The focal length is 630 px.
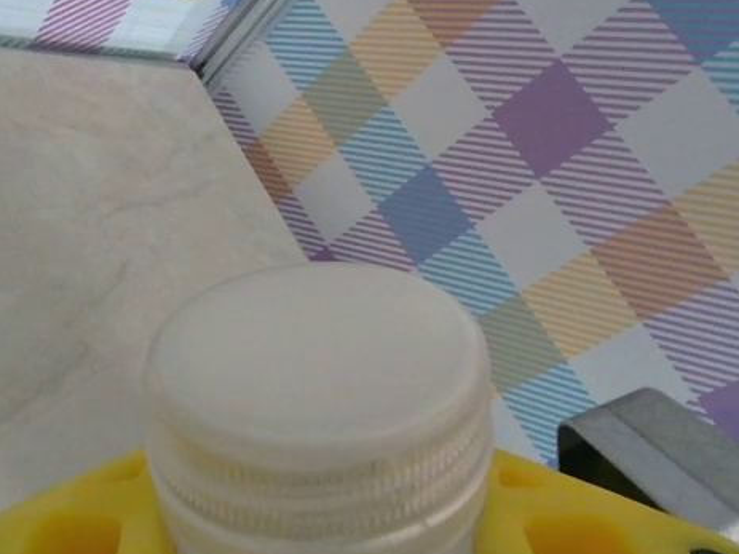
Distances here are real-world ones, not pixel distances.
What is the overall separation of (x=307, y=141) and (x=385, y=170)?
117 mm

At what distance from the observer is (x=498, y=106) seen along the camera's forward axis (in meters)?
0.674

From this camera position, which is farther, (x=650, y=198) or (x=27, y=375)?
(x=650, y=198)

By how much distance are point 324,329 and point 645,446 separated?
0.085 metres

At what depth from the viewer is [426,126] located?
2.346 ft

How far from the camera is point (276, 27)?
77.8 centimetres

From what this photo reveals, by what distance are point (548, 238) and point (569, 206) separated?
40mm

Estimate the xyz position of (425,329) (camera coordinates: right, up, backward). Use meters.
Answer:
(0.006, -0.006, -0.072)

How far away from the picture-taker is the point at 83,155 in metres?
0.562

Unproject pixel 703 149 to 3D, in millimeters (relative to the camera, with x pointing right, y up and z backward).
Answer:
(307, 118, -594)

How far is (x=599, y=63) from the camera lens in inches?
24.37

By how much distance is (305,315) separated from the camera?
7.5cm

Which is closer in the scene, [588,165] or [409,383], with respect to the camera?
[409,383]

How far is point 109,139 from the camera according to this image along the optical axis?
597mm

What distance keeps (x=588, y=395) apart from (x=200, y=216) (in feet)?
1.486

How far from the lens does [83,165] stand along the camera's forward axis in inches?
21.88

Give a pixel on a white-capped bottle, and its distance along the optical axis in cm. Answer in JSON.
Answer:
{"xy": [318, 374], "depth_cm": 6.5}

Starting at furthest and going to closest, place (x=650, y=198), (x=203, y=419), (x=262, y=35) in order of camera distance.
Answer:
(x=262, y=35) → (x=650, y=198) → (x=203, y=419)
